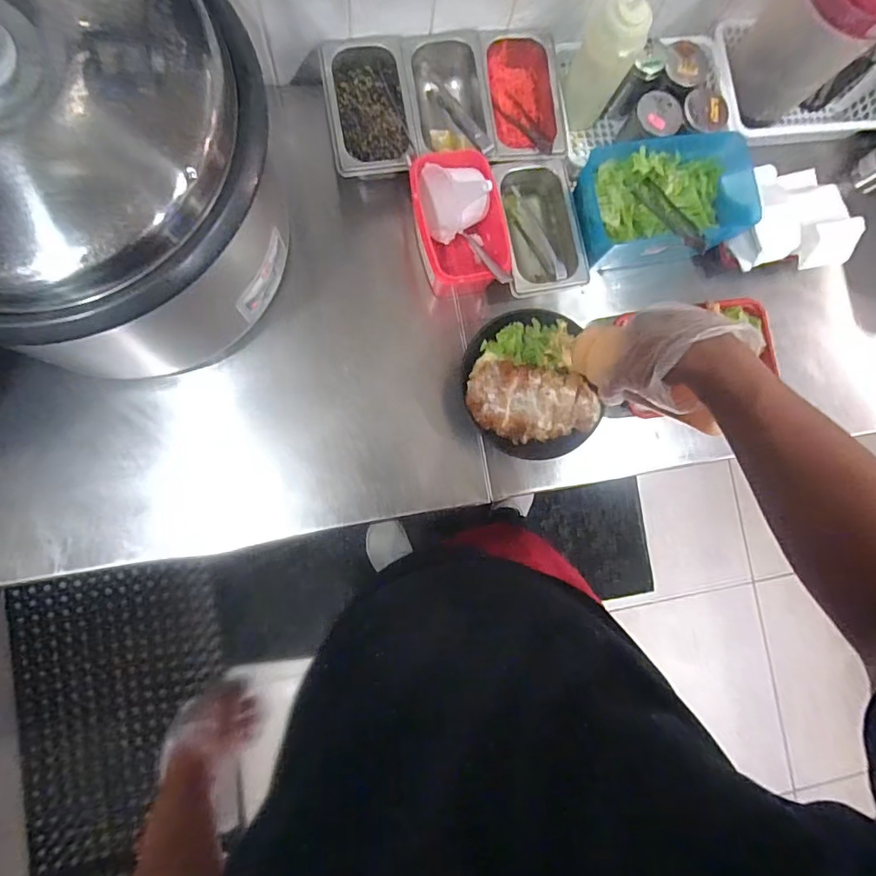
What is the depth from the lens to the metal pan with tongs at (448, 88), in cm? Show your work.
Edges: (438, 35), (459, 149)
Actual span parallel to the image plane ≈ 15.0 cm
Span in pixels = √((459 − 438)² + (149 − 35)²) = 116 px
Focal length ≈ 530 px
Distance = focal length × actual span ÷ span in pixels = 530 × 15.0 ÷ 116 = 68.5 cm
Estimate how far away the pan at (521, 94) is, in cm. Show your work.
Edges: (515, 35), (533, 152)
Actual span parallel to the image plane ≈ 15.6 cm
Span in pixels = √((533 − 515)² + (152 − 35)²) = 118 px
Distance = focal length × actual span ÷ span in pixels = 530 × 15.6 ÷ 118 = 70.1 cm
